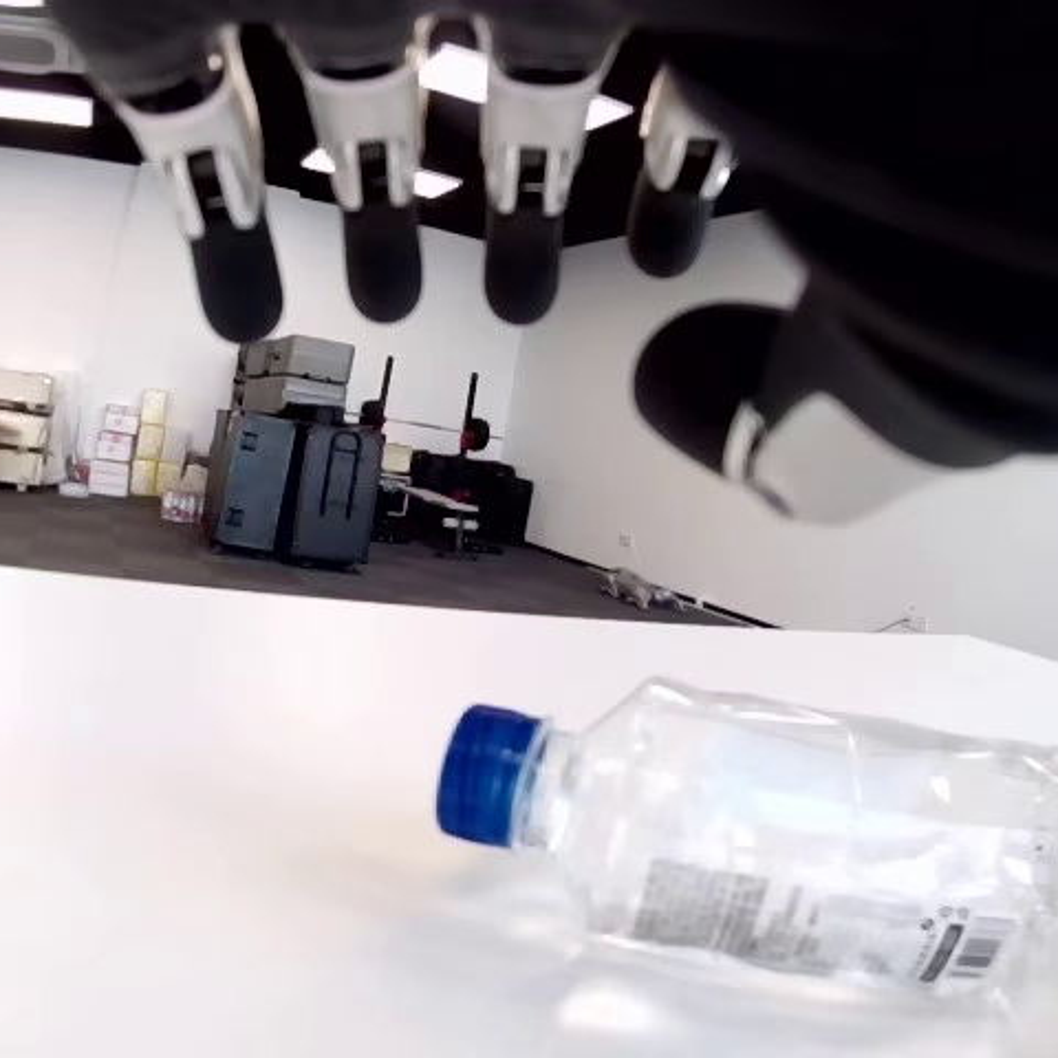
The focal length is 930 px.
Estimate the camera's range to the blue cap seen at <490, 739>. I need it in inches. 7.2 inches
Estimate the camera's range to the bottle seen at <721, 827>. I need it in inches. 6.1 inches
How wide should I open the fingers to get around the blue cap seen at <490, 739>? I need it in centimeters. 1.5 centimeters
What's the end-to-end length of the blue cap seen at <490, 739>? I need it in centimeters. 2.8 centimeters
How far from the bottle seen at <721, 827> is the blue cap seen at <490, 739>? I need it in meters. 0.052 meters
